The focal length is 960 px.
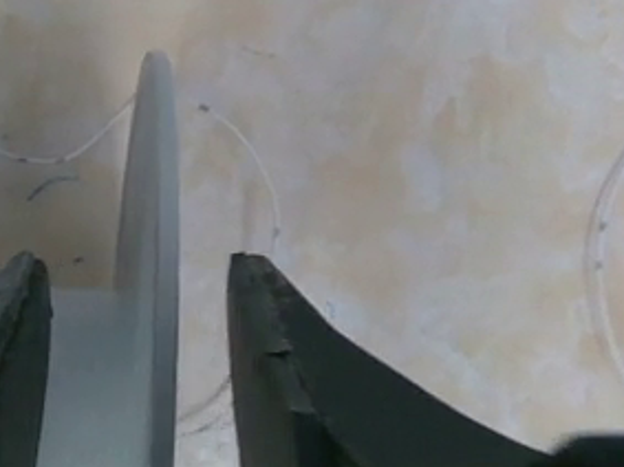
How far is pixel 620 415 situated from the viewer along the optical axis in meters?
0.379

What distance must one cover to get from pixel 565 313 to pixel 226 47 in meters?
0.158

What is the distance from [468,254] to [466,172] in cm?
3.0

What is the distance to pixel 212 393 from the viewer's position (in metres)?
0.342

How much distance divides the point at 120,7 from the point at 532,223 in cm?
16.9

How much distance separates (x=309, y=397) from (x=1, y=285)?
0.048 metres

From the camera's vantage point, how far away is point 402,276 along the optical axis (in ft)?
1.164

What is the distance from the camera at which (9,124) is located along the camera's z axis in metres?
0.317

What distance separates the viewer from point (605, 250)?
0.372 meters

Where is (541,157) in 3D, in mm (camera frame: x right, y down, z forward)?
(82, -29, 364)

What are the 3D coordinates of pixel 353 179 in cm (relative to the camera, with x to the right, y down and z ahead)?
(1.4, -2.0, 34.8)

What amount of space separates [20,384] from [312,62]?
0.789 ft

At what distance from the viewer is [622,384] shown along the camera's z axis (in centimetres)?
37.8

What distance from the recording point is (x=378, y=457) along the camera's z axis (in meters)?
0.075

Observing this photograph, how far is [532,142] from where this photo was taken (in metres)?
0.362

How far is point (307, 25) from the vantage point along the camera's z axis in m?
0.339

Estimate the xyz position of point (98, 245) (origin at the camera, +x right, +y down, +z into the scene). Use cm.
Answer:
(-7.5, 0.4, 32.7)
